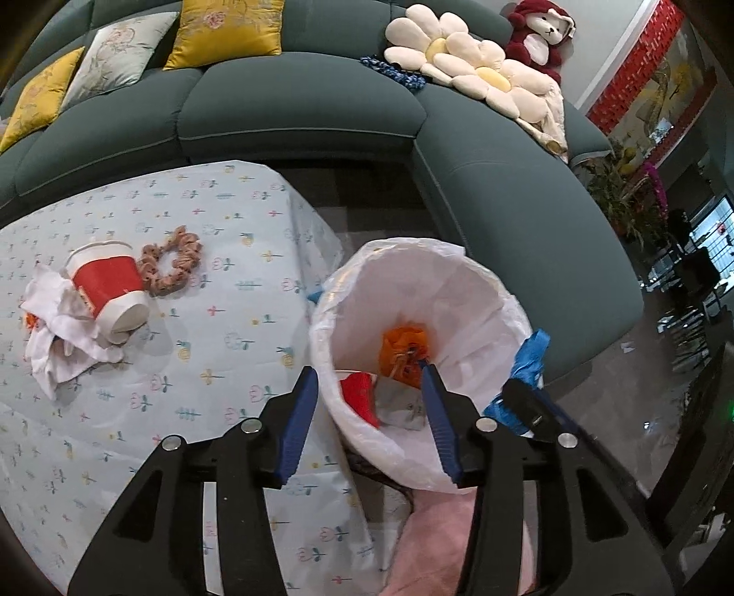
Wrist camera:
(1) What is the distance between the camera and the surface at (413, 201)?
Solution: About 106.0 cm from the camera.
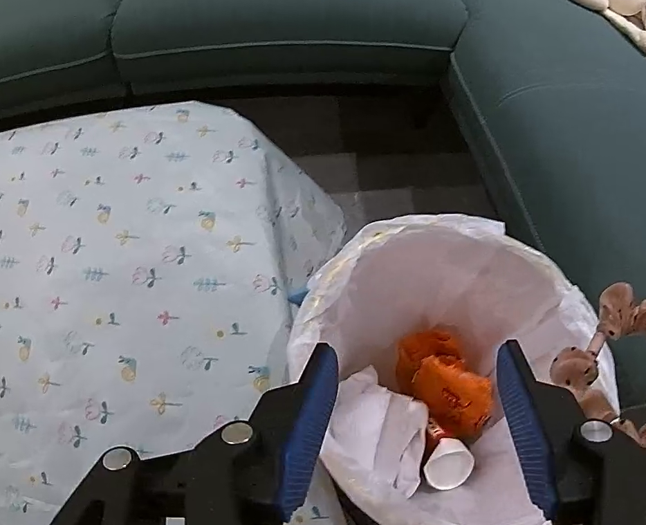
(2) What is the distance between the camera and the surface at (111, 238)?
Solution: About 32.4 cm from the camera.
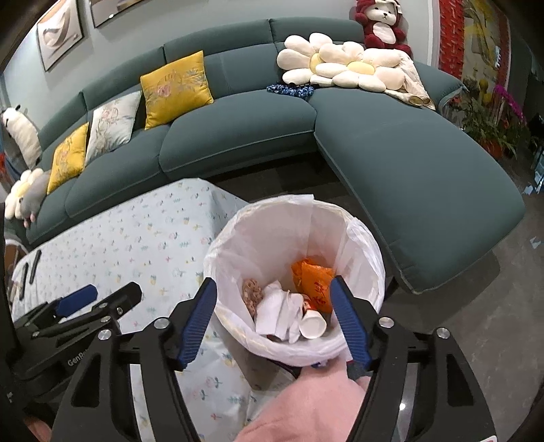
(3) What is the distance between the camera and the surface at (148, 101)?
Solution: About 89.2 cm from the camera.
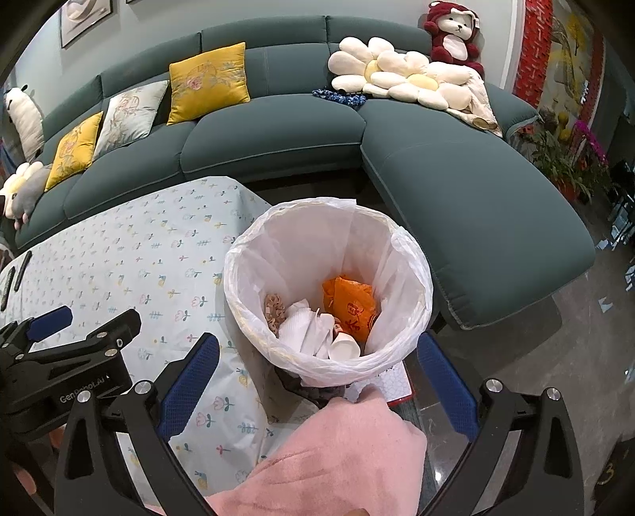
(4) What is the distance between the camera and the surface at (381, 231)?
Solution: About 35.6 cm from the camera.
